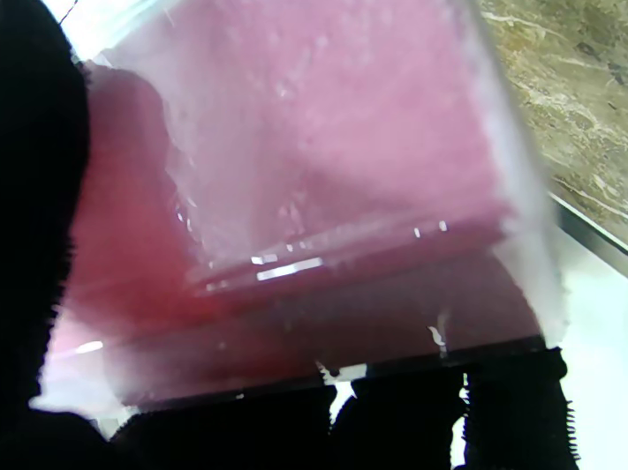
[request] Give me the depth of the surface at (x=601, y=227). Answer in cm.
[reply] 44.6
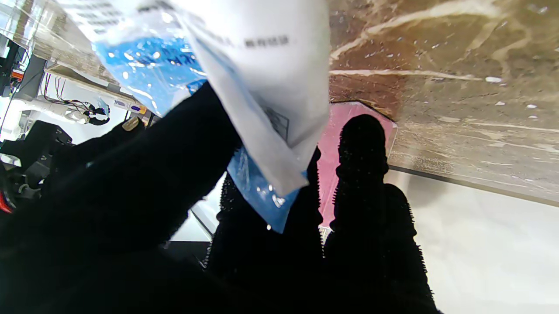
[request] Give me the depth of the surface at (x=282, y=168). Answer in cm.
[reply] 7.9
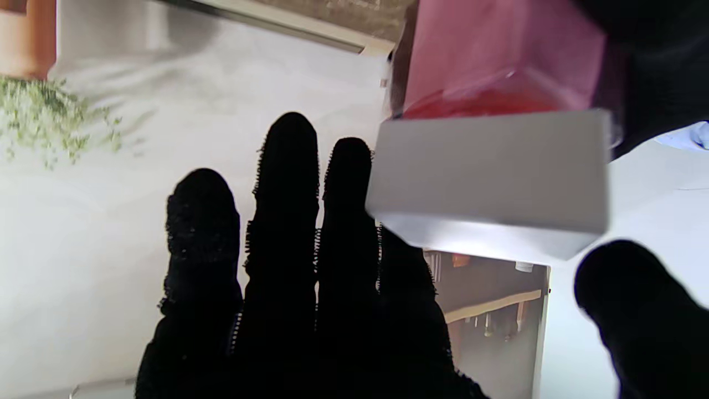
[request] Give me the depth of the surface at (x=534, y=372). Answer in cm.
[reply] 102.9
